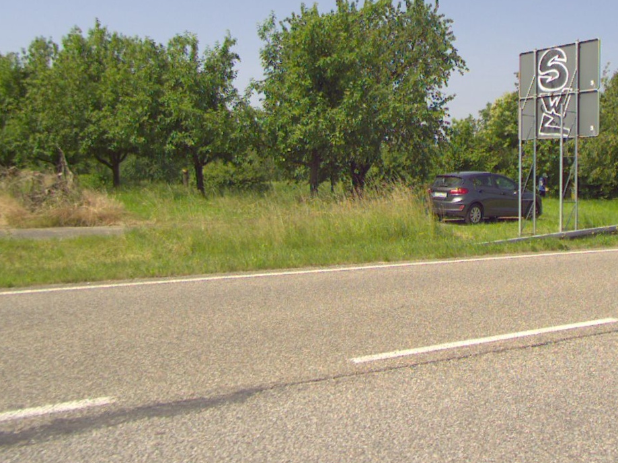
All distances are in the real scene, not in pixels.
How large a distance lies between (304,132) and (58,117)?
13651mm

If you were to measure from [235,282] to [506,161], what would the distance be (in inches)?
2267

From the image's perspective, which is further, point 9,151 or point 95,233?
point 9,151

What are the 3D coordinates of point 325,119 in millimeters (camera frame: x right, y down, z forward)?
(521, -3241, 19831)

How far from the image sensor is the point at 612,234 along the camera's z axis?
1335 centimetres

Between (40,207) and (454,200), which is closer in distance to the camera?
(40,207)

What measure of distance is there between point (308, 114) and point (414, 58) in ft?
29.6

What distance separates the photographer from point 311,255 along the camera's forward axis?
33.4ft

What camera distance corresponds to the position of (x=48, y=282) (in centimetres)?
817

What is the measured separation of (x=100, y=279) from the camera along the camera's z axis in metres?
8.27

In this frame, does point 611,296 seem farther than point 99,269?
No

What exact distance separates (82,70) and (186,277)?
24501mm

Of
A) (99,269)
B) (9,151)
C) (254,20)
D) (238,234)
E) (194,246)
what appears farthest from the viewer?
(9,151)

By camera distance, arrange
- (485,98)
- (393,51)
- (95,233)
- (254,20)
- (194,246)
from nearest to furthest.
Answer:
(194,246), (95,233), (254,20), (393,51), (485,98)

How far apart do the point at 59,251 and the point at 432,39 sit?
20.3m

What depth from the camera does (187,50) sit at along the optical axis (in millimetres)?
24023

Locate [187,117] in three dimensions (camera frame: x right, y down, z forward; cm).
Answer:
(-414, -375, 2269)

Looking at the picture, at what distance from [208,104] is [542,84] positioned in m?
13.1

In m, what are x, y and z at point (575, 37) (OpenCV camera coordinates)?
(6.20, -4.32, 14.75)

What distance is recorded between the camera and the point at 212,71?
24.1 metres

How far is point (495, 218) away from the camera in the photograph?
19.0 m

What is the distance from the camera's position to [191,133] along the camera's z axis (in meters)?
23.0

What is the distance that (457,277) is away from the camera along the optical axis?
28.2 feet
